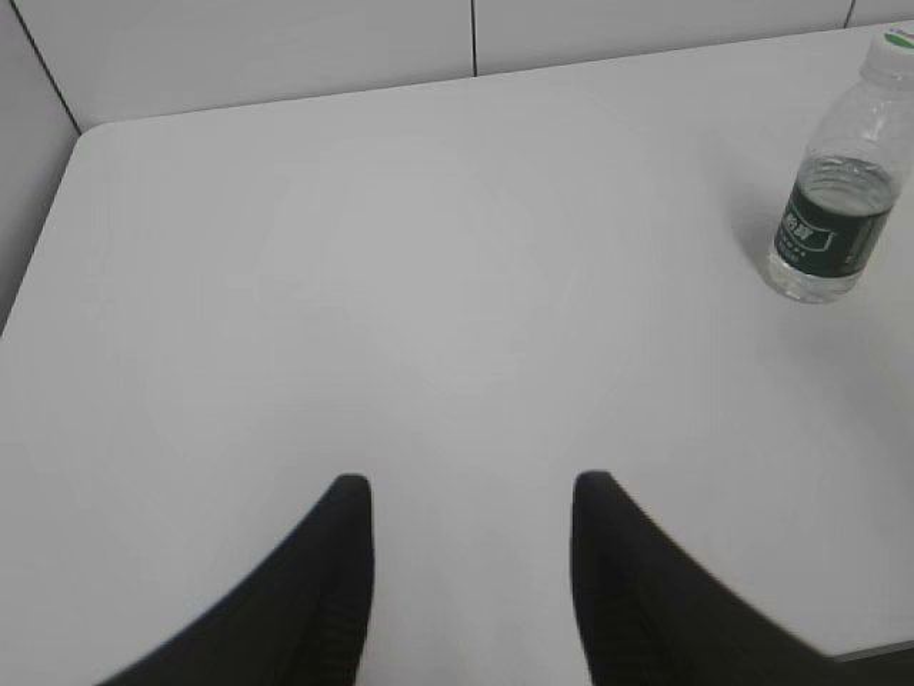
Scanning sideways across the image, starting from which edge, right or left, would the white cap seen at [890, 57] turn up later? Left.
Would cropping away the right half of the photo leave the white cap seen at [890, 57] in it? No.
